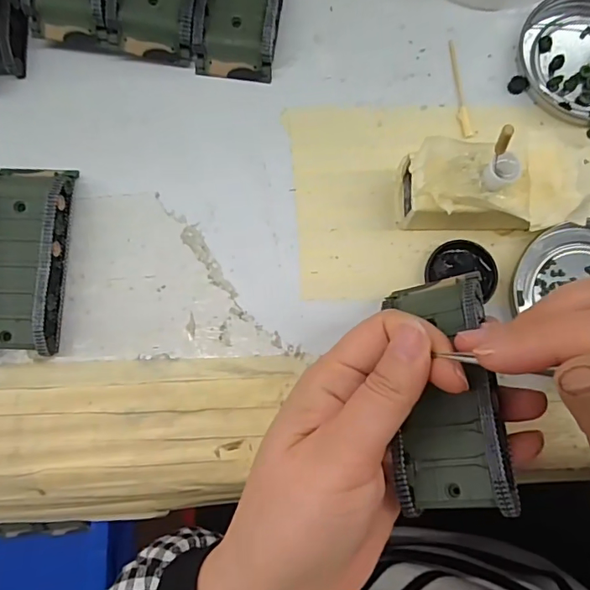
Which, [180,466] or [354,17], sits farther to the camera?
[354,17]

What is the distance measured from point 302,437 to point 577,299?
0.10 metres

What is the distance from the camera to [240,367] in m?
0.25

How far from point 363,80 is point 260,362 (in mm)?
168

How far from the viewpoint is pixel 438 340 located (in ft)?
0.59

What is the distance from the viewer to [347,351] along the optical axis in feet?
0.64

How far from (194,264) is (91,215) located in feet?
0.20

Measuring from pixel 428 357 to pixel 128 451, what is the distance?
0.497 feet

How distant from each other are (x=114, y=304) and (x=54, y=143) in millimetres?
100

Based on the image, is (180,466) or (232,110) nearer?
(180,466)

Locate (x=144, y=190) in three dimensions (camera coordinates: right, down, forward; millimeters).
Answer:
(-81, -57, 267)

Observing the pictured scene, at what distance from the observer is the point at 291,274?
25.7 cm

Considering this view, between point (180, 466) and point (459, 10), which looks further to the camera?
point (459, 10)

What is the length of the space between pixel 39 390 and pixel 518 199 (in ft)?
0.82

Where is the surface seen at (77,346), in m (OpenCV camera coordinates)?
(-0.112, 0.026, 0.256)

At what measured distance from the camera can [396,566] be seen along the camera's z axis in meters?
0.28

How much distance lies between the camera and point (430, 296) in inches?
8.59

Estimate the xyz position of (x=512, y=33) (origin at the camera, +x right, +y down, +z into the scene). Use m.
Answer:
(0.125, -0.150, 0.272)

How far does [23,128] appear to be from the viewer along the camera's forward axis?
10.98 inches

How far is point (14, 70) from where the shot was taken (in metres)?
0.27

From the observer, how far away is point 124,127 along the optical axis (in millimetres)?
276
